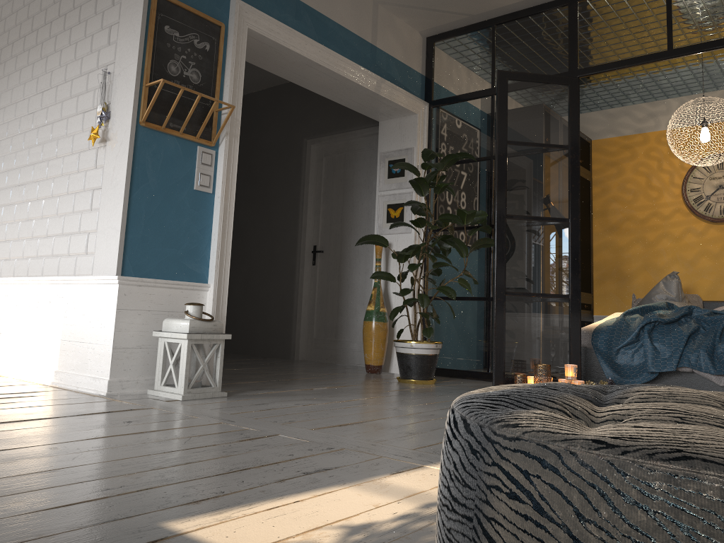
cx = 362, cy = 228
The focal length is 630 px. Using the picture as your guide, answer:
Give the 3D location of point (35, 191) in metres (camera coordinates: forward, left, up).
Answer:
(3.88, 2.03, 0.23)

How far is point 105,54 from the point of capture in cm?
357

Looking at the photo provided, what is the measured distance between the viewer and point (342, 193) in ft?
20.9

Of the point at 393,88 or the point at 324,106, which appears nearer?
the point at 393,88

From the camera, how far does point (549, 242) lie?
4533 mm

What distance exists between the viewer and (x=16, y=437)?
205 cm

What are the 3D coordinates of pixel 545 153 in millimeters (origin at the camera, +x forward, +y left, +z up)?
(4625, -1357, 554)

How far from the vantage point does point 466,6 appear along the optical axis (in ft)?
16.7

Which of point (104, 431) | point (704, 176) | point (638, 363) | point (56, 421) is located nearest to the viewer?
point (104, 431)

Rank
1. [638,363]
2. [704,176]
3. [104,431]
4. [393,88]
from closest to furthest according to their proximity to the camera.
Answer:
1. [104,431]
2. [638,363]
3. [393,88]
4. [704,176]

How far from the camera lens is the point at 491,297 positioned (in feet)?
16.2

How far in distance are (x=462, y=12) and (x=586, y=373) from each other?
122 inches

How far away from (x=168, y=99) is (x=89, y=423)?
72.5 inches

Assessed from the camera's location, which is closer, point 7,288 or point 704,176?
point 7,288

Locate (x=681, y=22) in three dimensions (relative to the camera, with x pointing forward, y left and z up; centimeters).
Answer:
(434, -222, 143)

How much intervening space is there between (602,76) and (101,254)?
515 cm

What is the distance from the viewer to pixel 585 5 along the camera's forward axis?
4.80 metres

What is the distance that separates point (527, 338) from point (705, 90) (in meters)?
3.94

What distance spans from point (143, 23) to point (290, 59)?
1246 mm

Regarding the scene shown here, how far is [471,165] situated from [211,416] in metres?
3.31

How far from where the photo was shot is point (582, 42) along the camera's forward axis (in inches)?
188

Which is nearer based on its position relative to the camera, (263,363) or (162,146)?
(162,146)

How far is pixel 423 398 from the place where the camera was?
3.58 metres
